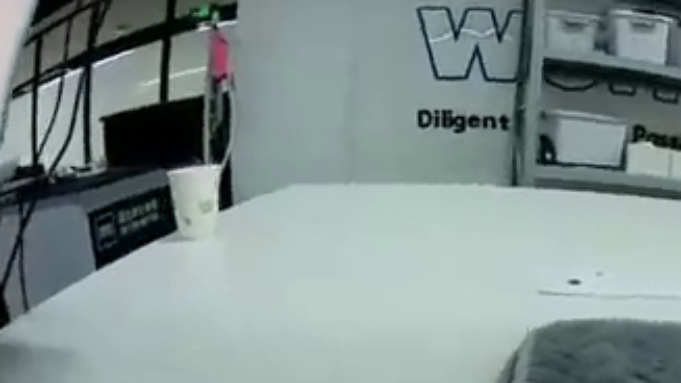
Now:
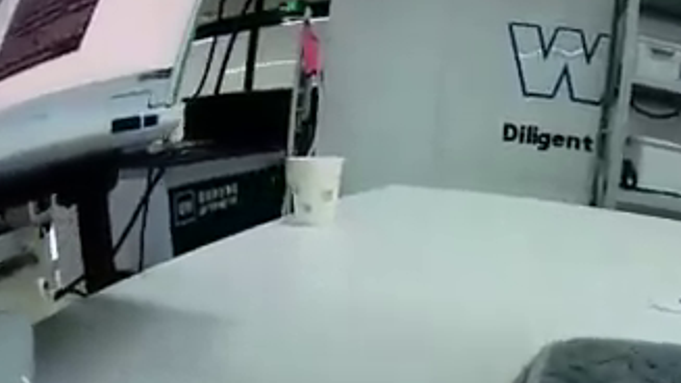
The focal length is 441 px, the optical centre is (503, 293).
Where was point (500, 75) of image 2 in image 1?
[411, 62]
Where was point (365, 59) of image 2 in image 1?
[274, 58]
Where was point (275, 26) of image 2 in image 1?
[188, 33]
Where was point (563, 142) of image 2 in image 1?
[479, 123]
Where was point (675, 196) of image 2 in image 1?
[596, 167]
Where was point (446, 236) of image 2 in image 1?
[326, 235]
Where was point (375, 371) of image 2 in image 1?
out of view
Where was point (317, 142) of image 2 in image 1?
[231, 147]
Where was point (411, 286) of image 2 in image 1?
[268, 297]
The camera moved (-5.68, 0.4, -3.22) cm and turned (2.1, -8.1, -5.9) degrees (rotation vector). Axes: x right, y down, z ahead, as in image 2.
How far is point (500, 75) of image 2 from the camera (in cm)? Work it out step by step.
Same point in image 1: (411, 62)
Lens distortion: too large to triangulate
Depth by eye ≈ 239.7 cm
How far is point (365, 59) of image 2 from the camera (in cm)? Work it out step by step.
Same point in image 1: (274, 58)
Lens distortion: too large to triangulate
Depth by eye ≈ 229.0 cm
